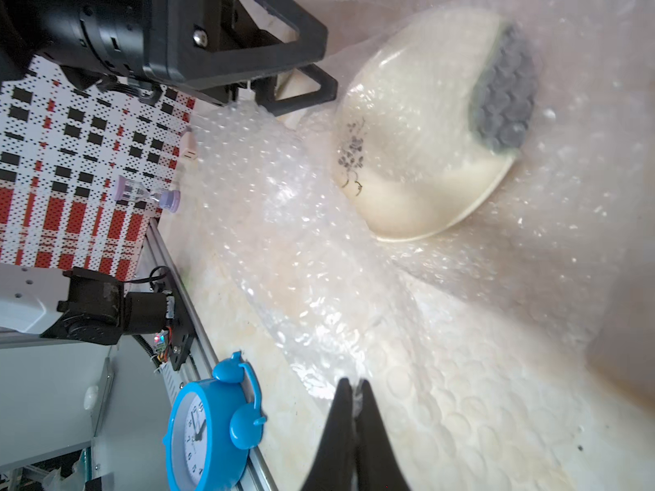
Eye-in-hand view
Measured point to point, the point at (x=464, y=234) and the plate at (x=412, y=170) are 6 cm apart.
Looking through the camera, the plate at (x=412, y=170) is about 20 cm away.
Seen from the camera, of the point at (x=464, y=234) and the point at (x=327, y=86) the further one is the point at (x=327, y=86).
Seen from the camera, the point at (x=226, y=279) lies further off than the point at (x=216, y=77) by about 24 cm.
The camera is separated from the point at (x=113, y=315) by 41 cm.
